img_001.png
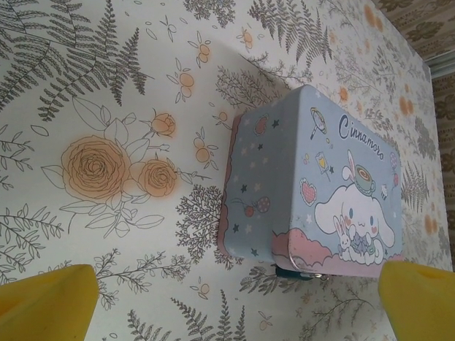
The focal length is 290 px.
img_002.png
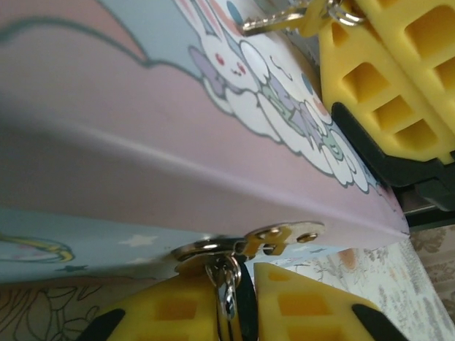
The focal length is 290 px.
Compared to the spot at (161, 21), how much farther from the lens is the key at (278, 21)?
About 2.9 centimeters

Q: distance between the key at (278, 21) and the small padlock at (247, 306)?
About 7.0 centimeters

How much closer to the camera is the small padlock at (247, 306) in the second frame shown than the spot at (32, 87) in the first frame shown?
9.2 centimeters

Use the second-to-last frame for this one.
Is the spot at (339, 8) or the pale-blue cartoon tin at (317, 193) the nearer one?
The pale-blue cartoon tin at (317, 193)

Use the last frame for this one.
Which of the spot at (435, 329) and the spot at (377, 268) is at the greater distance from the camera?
The spot at (435, 329)

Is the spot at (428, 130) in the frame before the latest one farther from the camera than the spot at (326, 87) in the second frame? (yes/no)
Yes

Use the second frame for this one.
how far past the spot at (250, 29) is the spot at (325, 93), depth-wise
About 2.3 centimeters

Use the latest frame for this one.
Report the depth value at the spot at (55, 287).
About 8.0 centimeters

